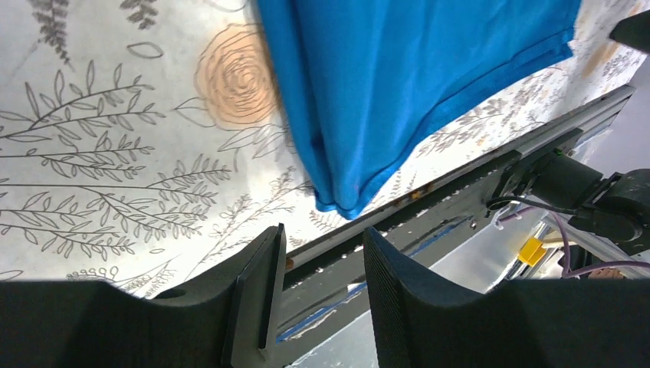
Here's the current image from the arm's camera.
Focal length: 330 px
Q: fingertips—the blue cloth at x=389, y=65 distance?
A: The blue cloth is 3.3 inches away.
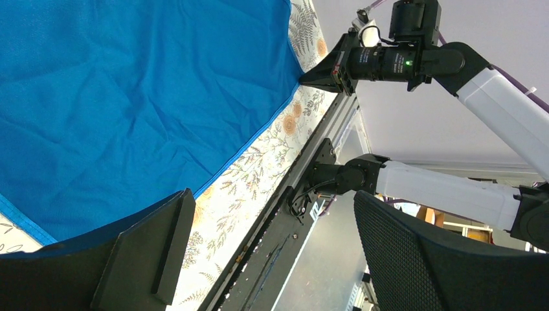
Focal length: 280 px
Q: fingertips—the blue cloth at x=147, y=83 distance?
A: The blue cloth is 9.4 inches away.
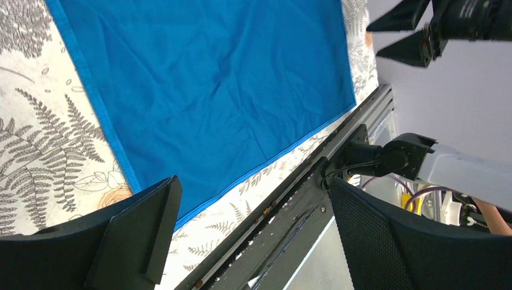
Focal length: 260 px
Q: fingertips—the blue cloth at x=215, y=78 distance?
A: The blue cloth is 7.5 inches away.
